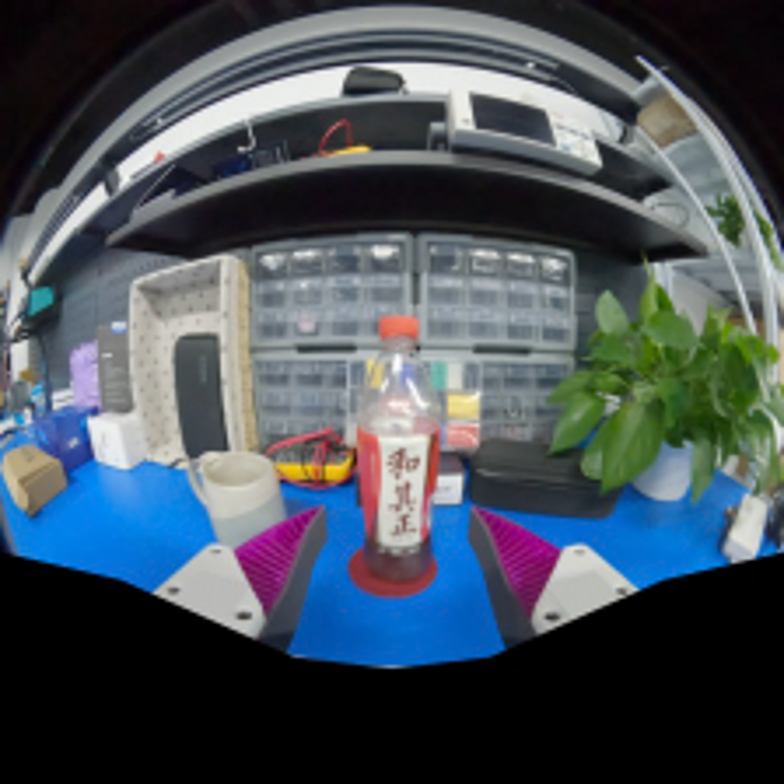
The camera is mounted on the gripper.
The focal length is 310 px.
Is the green leafy plant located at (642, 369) located up or down from the white mug, as seen in the picture? up
Is the bottle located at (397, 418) wider than what fits between fingers that open to 20mm? yes
right or left: where does the green leafy plant have to go to get to the bottle? left
The bottle is the destination. Which way should the white mug be pushed: left or right? right
